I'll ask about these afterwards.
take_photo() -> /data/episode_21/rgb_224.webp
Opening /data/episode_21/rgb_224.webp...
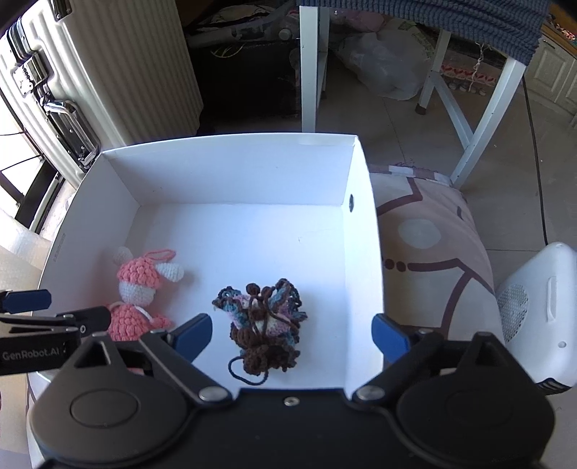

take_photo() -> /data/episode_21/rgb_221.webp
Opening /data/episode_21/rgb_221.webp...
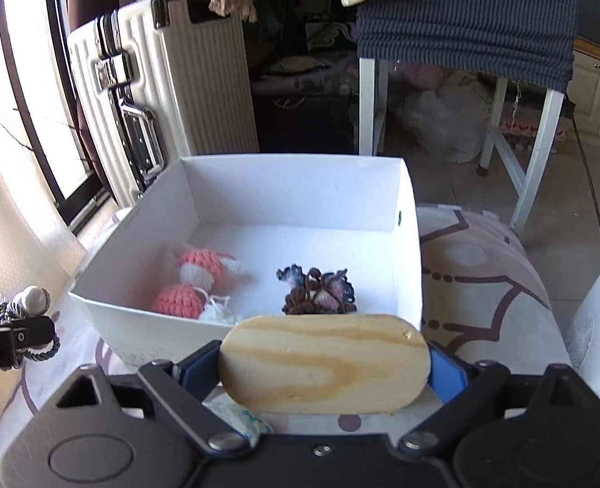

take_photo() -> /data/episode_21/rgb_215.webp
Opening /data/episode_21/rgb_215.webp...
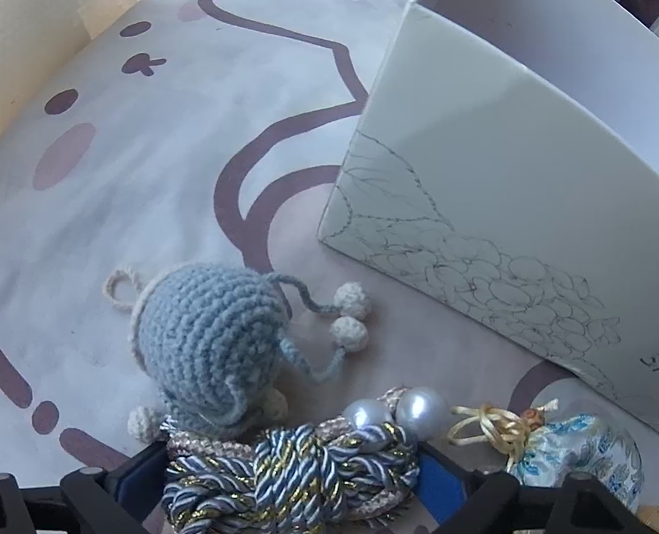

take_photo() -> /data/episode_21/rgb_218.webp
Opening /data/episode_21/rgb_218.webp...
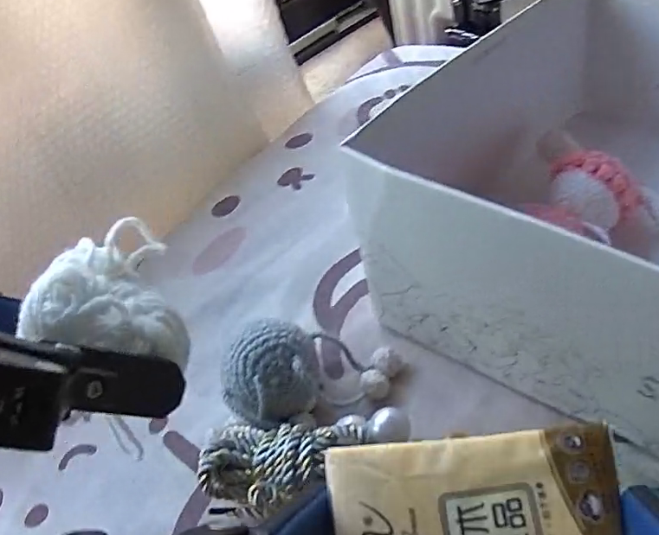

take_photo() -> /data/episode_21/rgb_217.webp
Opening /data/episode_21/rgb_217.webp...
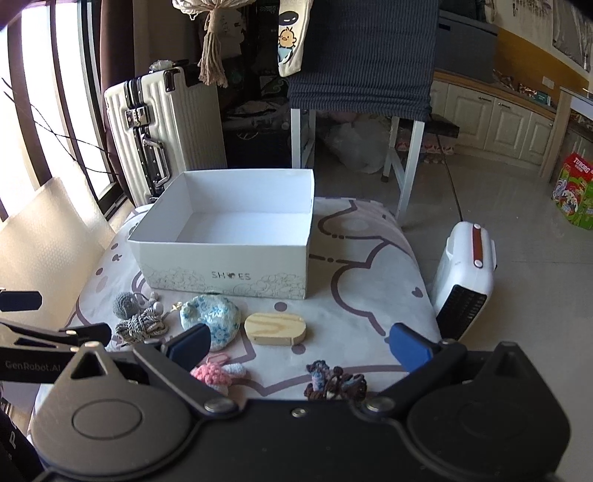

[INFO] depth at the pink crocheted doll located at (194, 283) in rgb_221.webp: 0.366 metres
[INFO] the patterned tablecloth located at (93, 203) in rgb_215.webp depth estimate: 0.180 metres
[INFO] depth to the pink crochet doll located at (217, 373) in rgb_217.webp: 0.316 metres
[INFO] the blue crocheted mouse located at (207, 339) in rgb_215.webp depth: 0.112 metres
